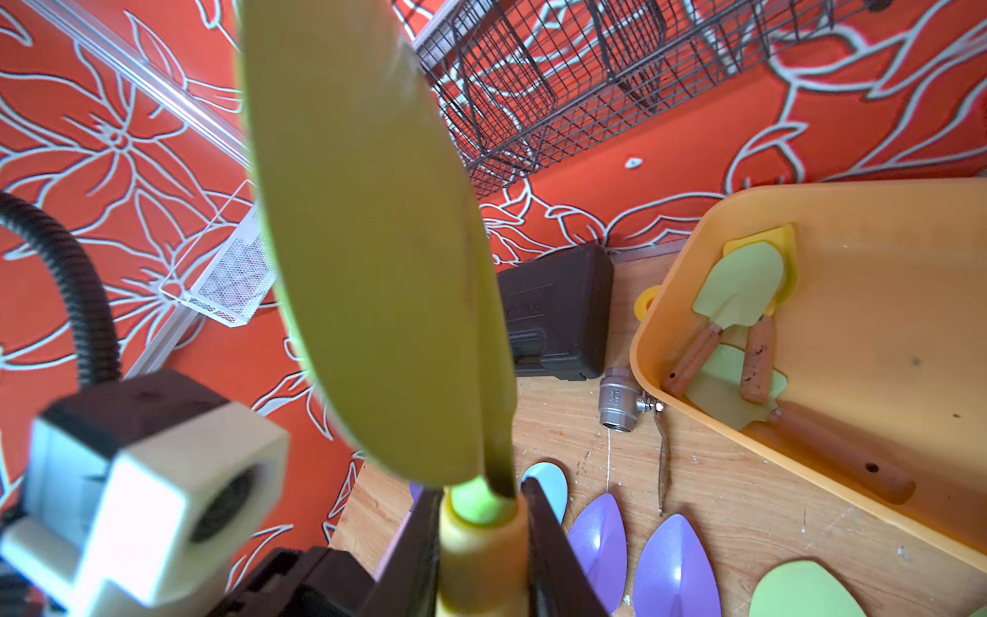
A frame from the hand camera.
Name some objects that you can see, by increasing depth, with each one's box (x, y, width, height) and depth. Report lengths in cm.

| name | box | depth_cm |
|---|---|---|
| yellow plastic object | [435, 491, 93, 126] | 7.0 |
| purple scoop | [633, 514, 89, 103] | 31.1 |
| purple scoop | [568, 493, 60, 120] | 36.8 |
| yellow plastic object | [723, 223, 76, 93] | 37.8 |
| yellow plastic object | [634, 285, 28, 37] | 46.2 |
| black plastic case | [498, 244, 115, 136] | 50.6 |

